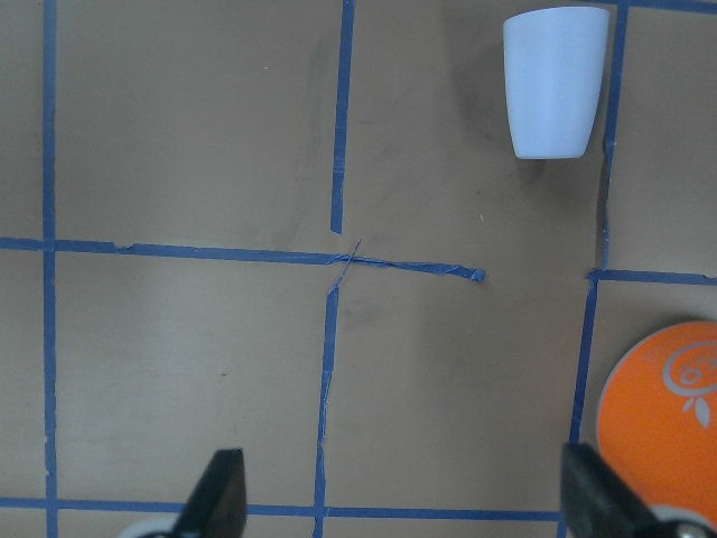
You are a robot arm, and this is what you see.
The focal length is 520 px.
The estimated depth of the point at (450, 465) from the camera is 49.0 centimetres.
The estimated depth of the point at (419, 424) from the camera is 48.3 centimetres.
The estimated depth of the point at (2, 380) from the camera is 45.6 centimetres.
